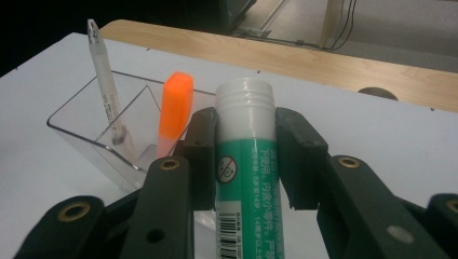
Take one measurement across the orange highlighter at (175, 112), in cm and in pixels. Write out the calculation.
Physical size ≈ 5.1 cm
Opposite edges: (172, 147), (180, 72)
Apparent size = √((180 - 172)² + (147 - 72)²) = 75 px
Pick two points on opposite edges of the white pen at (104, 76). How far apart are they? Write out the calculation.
Physical size ≈ 9.0 cm
Opposite edges: (91, 20), (120, 143)
Apparent size = √((120 - 91)² + (143 - 20)²) = 126 px
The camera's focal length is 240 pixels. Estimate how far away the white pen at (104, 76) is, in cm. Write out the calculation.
Distance = focal length × physical size / apparent size = 240 × 9.0 / 126 = 17.1 cm
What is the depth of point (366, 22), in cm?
163.2
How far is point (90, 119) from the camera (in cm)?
18.3
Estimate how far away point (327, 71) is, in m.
0.339
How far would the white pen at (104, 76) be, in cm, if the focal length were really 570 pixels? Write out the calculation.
Distance = focal length × physical size / apparent size = 570 × 9.0 / 126 = 40.7 cm
